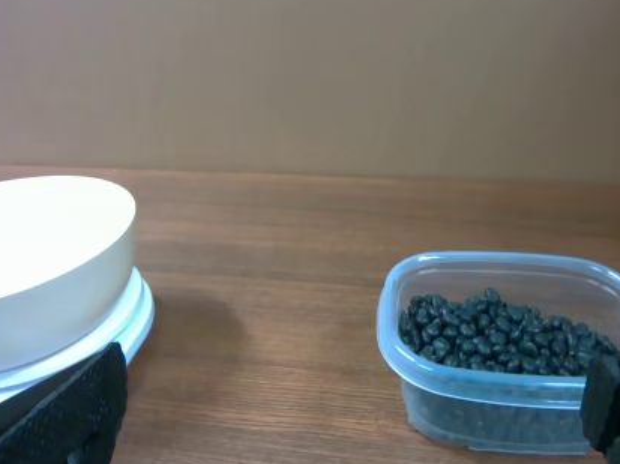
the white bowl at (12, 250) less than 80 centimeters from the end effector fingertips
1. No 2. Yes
2
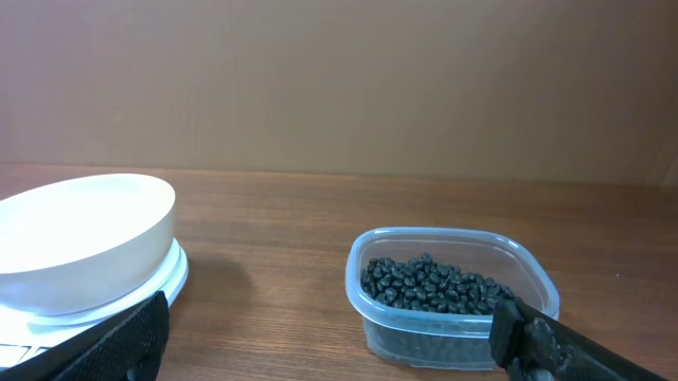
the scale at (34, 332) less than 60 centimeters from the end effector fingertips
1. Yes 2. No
1
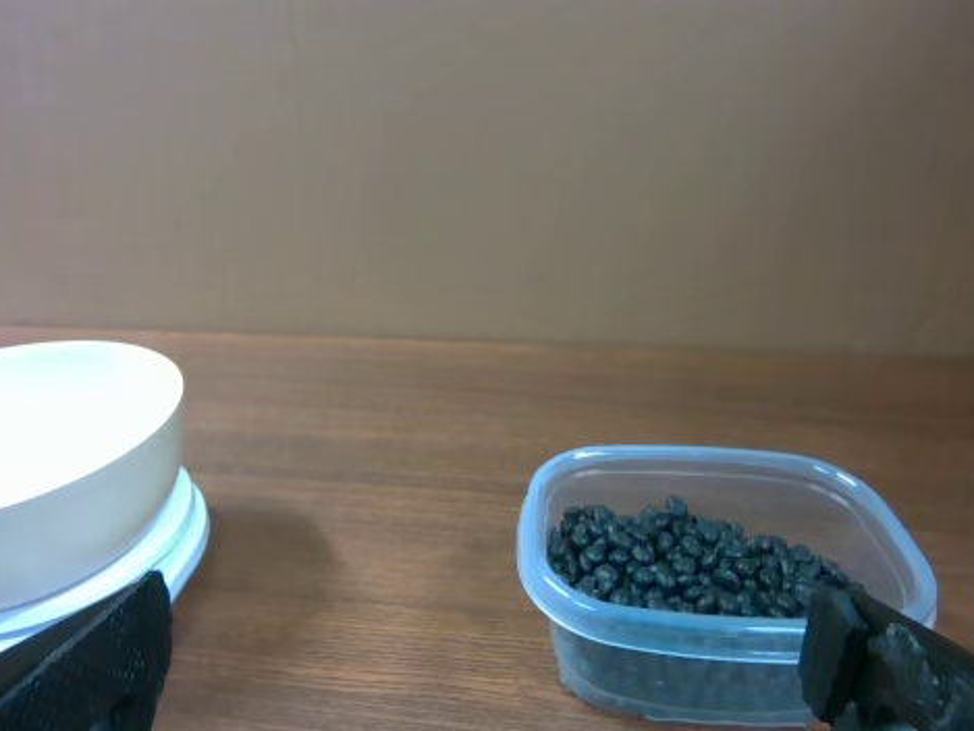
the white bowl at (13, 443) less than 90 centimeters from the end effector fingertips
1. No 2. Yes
2
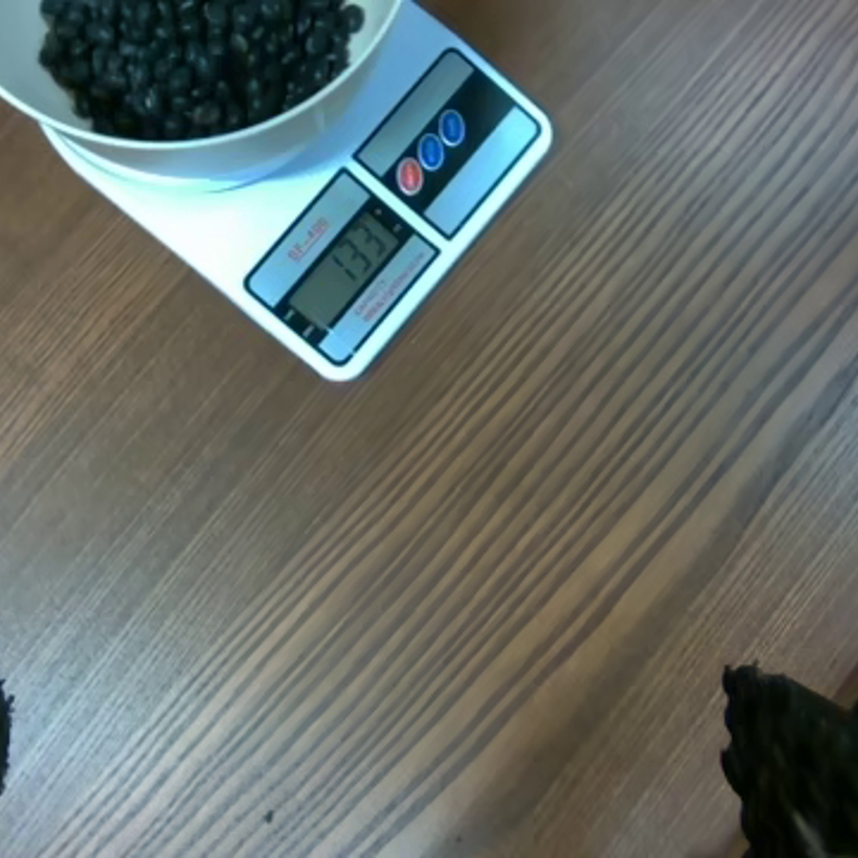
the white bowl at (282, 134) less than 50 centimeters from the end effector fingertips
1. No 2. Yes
2
